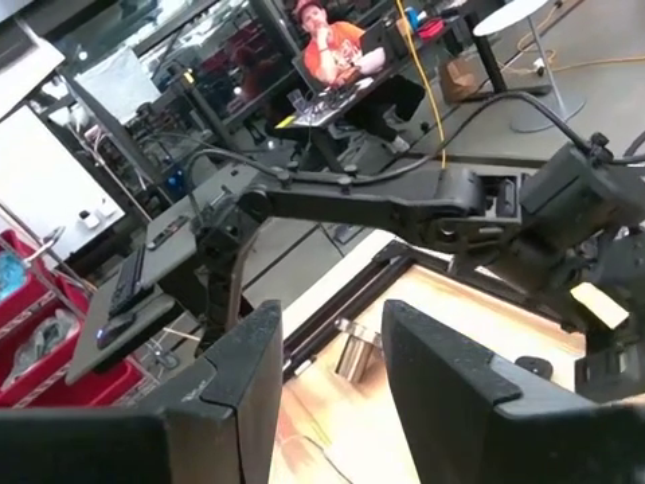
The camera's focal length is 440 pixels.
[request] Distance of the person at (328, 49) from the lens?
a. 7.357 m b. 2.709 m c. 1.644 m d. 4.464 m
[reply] b.
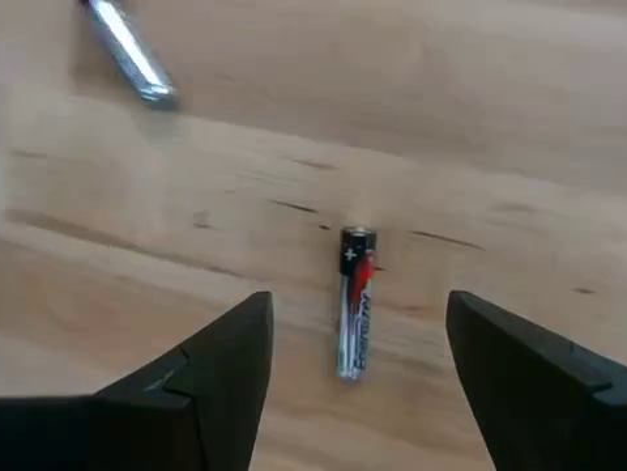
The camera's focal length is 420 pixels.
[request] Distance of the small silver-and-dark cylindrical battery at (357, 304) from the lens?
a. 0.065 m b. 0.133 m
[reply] b.
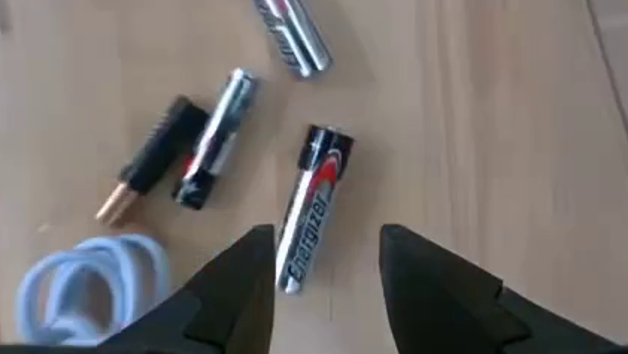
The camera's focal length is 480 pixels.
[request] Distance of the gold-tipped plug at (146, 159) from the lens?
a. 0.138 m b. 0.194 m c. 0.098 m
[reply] a.
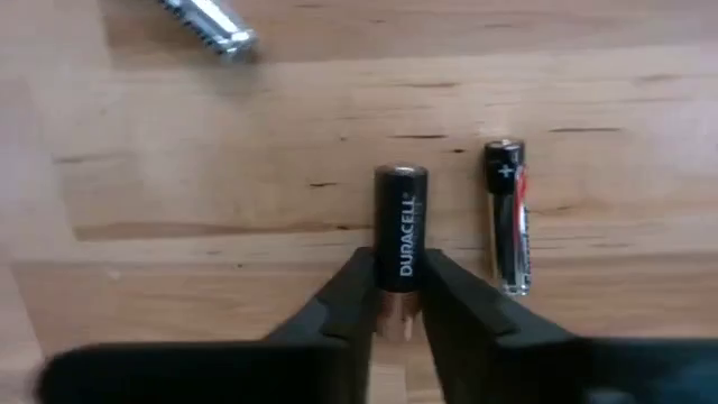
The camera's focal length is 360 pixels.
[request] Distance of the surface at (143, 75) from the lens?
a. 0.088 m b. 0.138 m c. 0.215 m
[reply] a.
